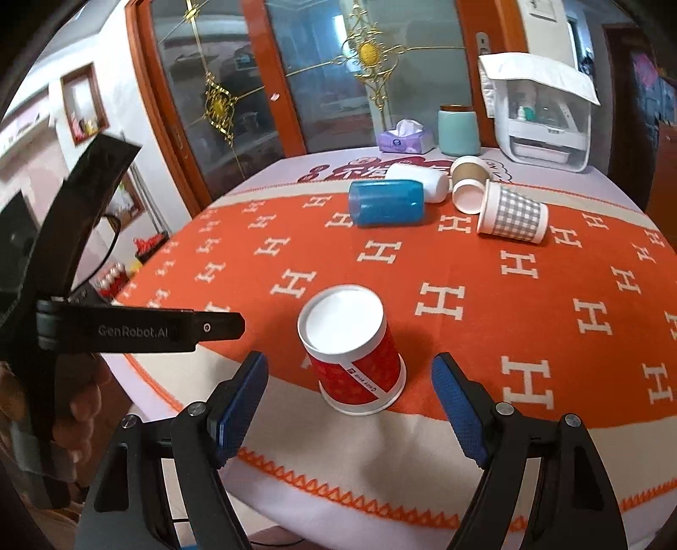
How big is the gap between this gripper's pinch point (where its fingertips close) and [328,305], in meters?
0.051

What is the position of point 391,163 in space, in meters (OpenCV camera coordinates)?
(0.110, -0.323, 0.608)

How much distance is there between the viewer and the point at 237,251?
42.7 centimetres

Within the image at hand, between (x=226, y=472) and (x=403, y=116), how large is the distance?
0.972 m

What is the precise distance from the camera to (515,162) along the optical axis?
52.1 centimetres

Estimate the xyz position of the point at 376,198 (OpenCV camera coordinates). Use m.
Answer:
(0.039, -0.126, 0.345)

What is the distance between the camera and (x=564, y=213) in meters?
0.319

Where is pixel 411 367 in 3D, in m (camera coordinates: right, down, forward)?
(0.053, 0.065, 0.208)

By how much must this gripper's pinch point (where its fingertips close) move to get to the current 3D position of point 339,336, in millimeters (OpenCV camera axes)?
(-6, -9, 21)

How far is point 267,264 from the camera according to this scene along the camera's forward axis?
0.369 metres

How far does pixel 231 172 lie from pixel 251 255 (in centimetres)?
102.4

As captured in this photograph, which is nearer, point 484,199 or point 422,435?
point 422,435

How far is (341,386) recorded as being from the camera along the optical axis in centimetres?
16.5

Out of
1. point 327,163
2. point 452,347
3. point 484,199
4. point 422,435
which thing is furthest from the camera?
point 327,163

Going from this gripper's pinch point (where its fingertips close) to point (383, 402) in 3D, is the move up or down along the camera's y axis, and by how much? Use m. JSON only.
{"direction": "down", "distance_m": 0.049}

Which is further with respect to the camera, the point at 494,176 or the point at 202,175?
the point at 202,175

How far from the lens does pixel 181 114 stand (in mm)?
913

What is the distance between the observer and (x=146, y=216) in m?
1.331

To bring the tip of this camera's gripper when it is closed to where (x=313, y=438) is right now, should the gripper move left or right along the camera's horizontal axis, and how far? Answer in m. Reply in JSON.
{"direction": "left", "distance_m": 0.028}

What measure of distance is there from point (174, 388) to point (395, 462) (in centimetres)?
24.3

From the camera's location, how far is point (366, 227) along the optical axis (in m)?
0.386

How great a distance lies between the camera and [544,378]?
0.537 feet

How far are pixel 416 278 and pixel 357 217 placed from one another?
0.137m

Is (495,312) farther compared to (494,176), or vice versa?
(494,176)

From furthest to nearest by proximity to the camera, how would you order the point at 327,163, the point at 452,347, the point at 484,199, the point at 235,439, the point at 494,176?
1. the point at 327,163
2. the point at 494,176
3. the point at 484,199
4. the point at 452,347
5. the point at 235,439

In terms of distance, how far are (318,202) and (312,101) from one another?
57.1cm

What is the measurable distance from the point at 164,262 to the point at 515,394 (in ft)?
2.197
